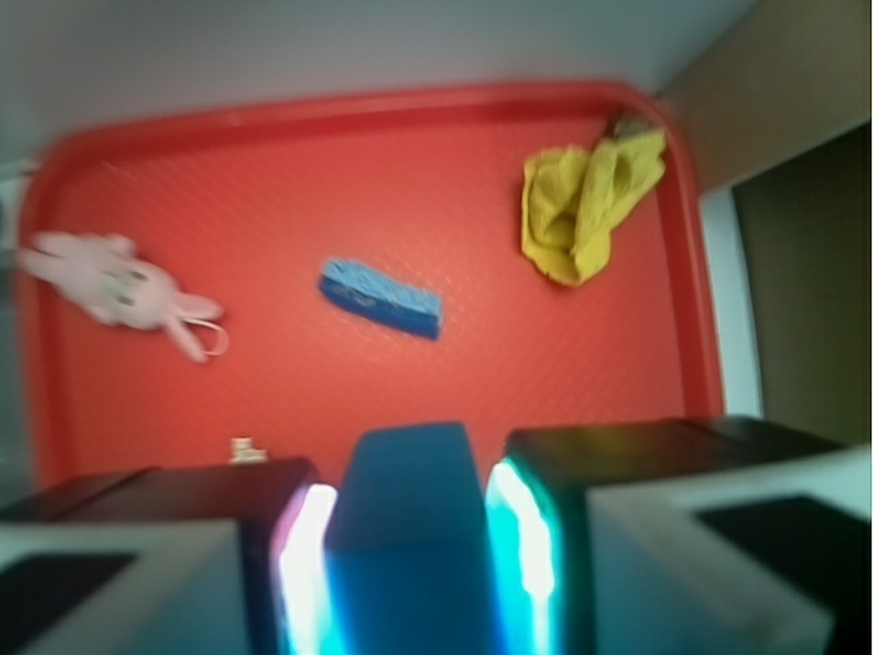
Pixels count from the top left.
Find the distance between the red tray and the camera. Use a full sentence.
The image puts the red tray at a depth of 27.0 cm.

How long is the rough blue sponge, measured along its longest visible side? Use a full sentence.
The span of the rough blue sponge along its longest direction is 7.6 cm.

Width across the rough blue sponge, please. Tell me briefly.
For the rough blue sponge, the width is 2.7 cm.

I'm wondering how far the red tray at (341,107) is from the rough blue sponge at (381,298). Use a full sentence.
The segment joining the rough blue sponge and the red tray has a length of 12.0 cm.

